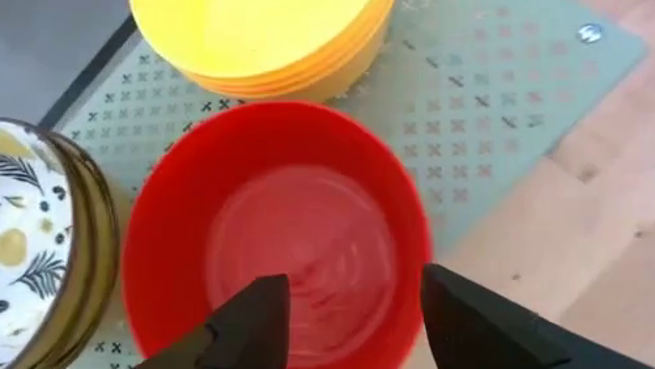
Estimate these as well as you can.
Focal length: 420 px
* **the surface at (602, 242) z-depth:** 30cm
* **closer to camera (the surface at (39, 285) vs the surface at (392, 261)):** the surface at (392, 261)
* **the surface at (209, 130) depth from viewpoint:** 17cm
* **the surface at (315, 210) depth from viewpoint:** 19cm
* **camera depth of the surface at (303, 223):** 18cm
